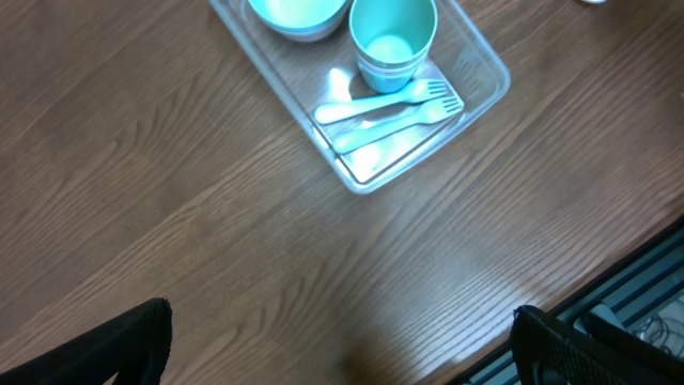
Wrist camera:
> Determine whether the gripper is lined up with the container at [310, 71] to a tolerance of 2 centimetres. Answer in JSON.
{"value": false}
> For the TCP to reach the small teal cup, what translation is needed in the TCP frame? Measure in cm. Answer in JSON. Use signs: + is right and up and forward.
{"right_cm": 5.1, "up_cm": 7.1, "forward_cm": 32.8}
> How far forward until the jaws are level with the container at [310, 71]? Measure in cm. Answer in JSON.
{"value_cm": 38.0}
